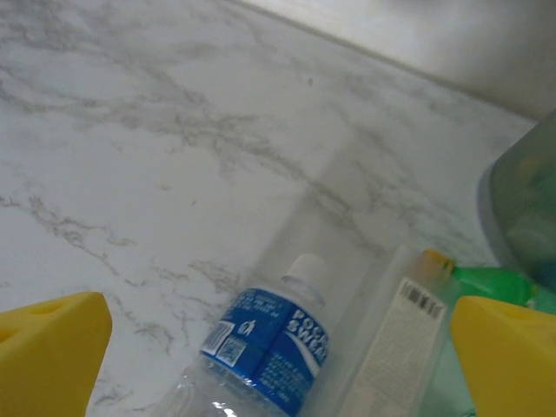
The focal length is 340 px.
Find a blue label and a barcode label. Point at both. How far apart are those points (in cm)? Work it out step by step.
Blue label: pixel (265, 339), depth ≈ 17.2 cm
Barcode label: pixel (221, 332), depth ≈ 18.2 cm
Gap in the image plane ≈ 2.4 cm
Depth gap = 18.2 - 17.2 = 1.0 cm
Distance = √(gap in the image plane² + depth gap²) = √(2.4² + 1.0²) = 2.6 cm
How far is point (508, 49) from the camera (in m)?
0.400
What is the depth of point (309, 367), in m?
0.177
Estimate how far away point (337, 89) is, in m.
0.382
